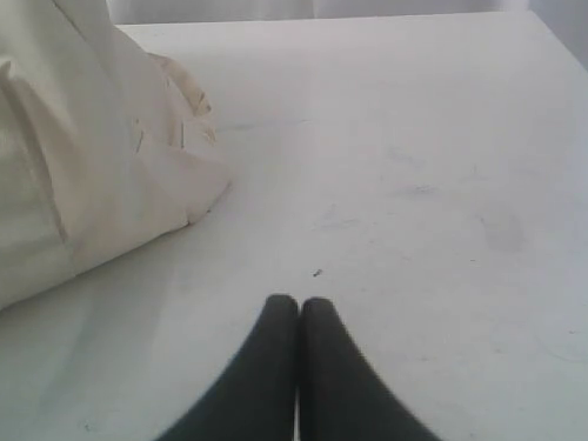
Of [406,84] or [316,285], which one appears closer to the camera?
[316,285]

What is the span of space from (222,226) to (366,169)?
0.398 feet

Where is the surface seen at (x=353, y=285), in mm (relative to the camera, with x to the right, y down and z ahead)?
(36, 39, 352)

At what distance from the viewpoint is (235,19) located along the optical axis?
2.543 feet

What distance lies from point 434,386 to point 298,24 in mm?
506

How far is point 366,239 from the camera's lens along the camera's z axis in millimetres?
383

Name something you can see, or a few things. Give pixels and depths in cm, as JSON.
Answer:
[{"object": "bench", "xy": [454, 200], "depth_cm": 41.0}]

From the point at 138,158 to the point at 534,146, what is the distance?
1.009ft

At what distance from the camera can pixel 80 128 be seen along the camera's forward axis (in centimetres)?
28.8

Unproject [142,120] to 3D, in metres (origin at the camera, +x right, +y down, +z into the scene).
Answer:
(-0.093, -0.061, 0.354)

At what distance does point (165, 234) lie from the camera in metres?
0.397

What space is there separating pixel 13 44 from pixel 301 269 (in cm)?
20.0

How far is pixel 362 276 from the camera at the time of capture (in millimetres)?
357

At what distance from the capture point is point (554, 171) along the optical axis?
43.2cm

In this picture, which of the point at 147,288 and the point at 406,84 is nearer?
the point at 147,288

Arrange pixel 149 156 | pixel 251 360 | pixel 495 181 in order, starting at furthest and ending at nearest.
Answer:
pixel 495 181 → pixel 149 156 → pixel 251 360

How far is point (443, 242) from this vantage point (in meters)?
0.376

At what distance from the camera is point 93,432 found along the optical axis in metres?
0.286
